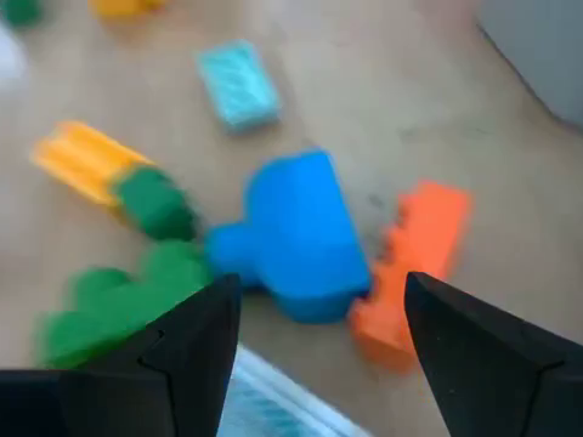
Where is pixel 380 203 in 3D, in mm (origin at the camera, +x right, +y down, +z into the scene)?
(41, -7, 184)

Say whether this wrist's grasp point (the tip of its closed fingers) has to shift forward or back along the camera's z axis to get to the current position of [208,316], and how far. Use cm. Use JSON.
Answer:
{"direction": "back", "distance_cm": 3.3}

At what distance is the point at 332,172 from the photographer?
159 mm

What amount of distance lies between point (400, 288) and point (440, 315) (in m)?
0.046

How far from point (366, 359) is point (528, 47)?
0.171 metres

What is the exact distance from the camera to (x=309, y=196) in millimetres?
155

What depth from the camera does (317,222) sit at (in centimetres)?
14.8

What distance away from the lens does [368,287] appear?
0.442 ft

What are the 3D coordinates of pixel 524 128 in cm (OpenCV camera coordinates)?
(11.5, -4.5, 19.6)

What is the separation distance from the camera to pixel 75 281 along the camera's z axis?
153 millimetres

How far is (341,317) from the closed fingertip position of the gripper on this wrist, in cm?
4.9

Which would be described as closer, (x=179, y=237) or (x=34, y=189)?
(x=179, y=237)

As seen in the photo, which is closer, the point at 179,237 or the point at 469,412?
the point at 469,412

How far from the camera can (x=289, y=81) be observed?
0.780 ft

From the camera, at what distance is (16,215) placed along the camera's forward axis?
0.213 meters

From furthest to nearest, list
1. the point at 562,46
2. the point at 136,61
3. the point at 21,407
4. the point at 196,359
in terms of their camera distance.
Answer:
1. the point at 136,61
2. the point at 562,46
3. the point at 196,359
4. the point at 21,407

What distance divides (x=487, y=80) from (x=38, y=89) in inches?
11.50

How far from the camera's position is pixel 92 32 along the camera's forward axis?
0.301 m

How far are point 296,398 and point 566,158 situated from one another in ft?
0.533

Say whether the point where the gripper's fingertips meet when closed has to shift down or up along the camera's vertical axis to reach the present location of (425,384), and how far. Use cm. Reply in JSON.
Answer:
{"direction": "down", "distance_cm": 4.1}

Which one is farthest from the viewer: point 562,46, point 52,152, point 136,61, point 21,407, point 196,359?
point 136,61

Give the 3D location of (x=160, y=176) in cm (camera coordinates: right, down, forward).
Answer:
(-5.8, -1.9, 17.3)

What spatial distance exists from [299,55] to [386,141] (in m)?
0.091

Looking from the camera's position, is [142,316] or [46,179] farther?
[46,179]

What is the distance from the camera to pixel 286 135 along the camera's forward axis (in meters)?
0.216

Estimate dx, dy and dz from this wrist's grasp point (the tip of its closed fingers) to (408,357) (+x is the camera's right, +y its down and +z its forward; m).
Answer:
(0.029, 0.025, 0.016)

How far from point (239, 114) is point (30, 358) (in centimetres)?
15.1
